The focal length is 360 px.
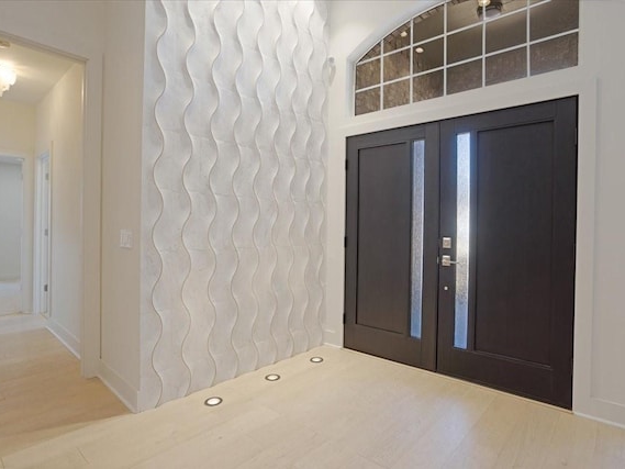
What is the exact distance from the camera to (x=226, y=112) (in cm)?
287

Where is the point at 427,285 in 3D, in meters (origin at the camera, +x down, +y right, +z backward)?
(0.45, 1.02, -3.12)

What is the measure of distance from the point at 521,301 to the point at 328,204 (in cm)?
199

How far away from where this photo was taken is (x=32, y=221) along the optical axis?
5096 millimetres

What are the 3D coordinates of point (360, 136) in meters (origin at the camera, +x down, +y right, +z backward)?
(-0.99, 0.49, -3.57)

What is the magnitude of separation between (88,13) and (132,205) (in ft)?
5.71

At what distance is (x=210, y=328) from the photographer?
9.16 feet

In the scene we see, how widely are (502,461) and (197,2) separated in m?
3.56

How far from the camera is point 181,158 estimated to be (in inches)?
102

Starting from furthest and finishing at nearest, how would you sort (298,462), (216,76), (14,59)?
(14,59)
(216,76)
(298,462)

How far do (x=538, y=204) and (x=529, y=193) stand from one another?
0.33 feet

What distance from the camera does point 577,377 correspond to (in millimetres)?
2378

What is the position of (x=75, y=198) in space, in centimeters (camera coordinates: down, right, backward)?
(-38, -247, -377)

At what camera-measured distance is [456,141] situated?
9.69 ft

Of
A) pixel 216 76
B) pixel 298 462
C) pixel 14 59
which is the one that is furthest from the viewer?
pixel 14 59

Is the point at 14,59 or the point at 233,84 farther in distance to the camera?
the point at 14,59

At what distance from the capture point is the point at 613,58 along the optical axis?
7.45 feet

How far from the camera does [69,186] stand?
3908 millimetres

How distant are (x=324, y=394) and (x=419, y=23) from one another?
11.0 feet

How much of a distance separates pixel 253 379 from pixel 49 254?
328 centimetres

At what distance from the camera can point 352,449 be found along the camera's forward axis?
200 centimetres

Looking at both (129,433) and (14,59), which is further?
(14,59)

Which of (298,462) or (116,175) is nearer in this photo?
(298,462)
